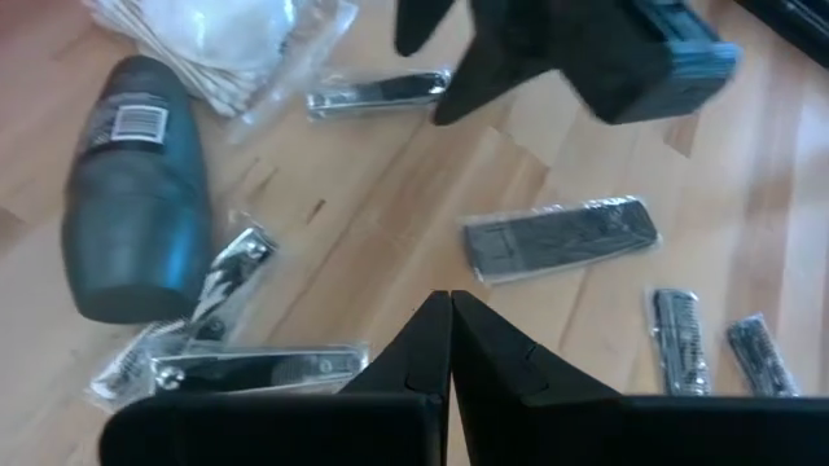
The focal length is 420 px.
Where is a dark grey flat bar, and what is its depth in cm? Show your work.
Pixel: (560, 237)
Opposite edges: (556, 205), (565, 268)
Apparent size = sqrt((565 - 556)^2 + (268 - 205)^2) = 64 px
True size: about 3.7 cm
Distance from the camera = focal length * true size / apparent size = 420 * 3.7 / 64 = 24.3 cm
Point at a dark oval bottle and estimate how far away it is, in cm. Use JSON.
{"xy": [136, 181], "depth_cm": 14.2}
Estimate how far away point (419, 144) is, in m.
0.228
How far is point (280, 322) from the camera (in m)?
0.177
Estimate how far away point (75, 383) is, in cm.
15.0
